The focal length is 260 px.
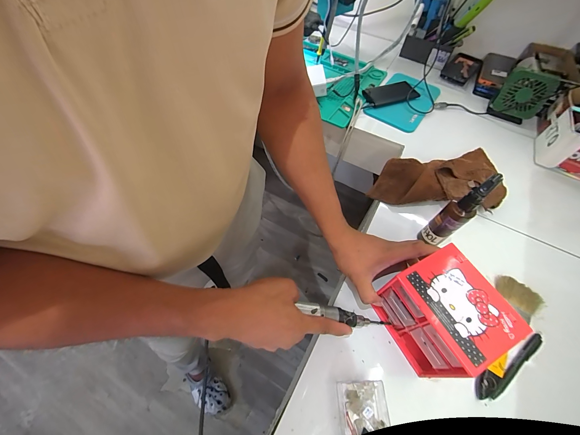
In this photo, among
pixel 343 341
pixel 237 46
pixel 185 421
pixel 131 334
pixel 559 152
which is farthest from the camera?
pixel 185 421

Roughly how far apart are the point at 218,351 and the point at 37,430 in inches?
24.08

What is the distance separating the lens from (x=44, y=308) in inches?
8.30

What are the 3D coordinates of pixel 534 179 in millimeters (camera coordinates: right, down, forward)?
(546, -85, 582)

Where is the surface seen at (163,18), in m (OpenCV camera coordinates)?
(-0.065, -0.102, 0.134)

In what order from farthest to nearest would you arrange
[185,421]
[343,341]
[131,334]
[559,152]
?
[185,421], [559,152], [343,341], [131,334]

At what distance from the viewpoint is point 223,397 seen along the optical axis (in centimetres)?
92.0

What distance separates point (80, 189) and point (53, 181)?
15mm

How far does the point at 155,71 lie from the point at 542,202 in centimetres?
76.4

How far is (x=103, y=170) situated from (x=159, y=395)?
3.618 feet

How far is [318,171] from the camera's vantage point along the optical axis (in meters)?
0.38

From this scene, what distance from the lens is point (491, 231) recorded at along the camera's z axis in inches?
19.68

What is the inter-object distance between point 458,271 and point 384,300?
106 mm

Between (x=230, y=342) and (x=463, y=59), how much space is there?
1.25m

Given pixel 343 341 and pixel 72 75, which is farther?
pixel 343 341

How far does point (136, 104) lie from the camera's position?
0.15 m

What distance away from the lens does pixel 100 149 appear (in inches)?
5.63

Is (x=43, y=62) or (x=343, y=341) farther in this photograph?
(x=343, y=341)

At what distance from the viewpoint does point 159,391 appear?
0.95m

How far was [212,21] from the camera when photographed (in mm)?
150

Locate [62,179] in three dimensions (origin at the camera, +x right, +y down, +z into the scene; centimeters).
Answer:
(-12.7, -2.1, 14.5)

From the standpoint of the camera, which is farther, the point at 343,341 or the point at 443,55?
the point at 443,55

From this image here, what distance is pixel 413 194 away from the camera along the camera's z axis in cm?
50.3
